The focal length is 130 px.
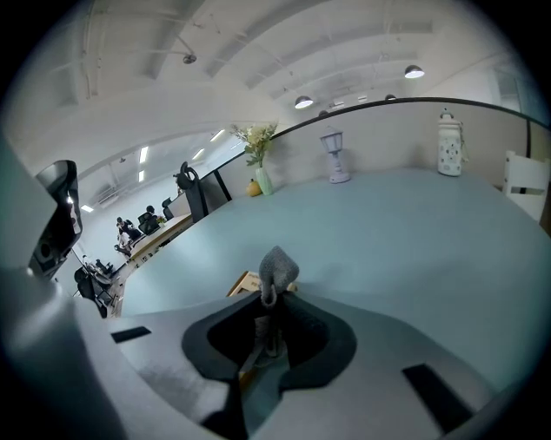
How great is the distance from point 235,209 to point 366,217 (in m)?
0.52

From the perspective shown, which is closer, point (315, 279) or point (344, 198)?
point (315, 279)

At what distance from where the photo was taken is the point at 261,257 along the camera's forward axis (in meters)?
0.22

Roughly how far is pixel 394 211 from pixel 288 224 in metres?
0.21

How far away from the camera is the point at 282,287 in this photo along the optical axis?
9.1 cm

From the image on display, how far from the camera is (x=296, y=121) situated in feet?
17.21

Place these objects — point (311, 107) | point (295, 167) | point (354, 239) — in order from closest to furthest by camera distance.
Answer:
point (354, 239)
point (295, 167)
point (311, 107)

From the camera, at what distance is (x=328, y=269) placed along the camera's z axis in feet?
0.50

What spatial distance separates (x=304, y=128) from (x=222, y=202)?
787 millimetres

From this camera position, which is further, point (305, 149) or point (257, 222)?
point (305, 149)

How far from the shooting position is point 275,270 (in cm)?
9.4

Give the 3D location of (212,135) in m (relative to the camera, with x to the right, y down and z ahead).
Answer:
(-2.318, -3.126, 4.116)

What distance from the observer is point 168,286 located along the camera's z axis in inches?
9.10

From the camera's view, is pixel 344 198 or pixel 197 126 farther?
pixel 197 126

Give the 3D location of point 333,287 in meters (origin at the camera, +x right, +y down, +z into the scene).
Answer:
(0.064, 0.075, 0.128)

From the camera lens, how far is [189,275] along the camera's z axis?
9.67 inches

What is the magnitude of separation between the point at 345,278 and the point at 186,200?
1.64m

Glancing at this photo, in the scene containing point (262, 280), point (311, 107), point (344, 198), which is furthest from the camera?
point (311, 107)

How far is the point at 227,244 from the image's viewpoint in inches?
12.27

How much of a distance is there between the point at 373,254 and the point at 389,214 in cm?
10.7

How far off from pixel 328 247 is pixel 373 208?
138 mm

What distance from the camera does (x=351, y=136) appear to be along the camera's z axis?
0.41 meters

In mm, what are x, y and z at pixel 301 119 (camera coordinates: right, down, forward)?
(1182, -4690, 5198)
